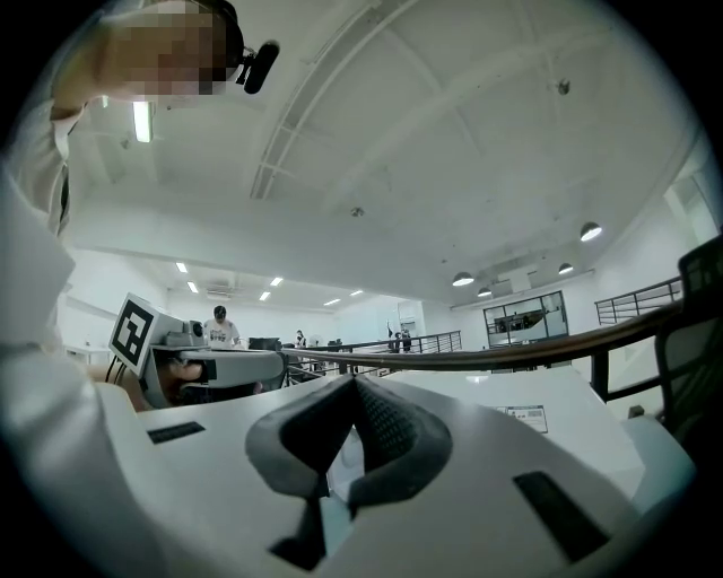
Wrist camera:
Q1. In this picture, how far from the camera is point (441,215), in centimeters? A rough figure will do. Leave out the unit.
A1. 337

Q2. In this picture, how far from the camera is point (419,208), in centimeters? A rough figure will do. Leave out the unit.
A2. 324

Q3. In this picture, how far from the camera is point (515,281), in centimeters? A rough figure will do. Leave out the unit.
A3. 478

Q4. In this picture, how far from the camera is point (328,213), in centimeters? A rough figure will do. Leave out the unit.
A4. 316

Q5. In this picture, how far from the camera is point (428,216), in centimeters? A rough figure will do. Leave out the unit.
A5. 343

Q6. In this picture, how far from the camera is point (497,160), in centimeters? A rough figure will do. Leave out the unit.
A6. 202

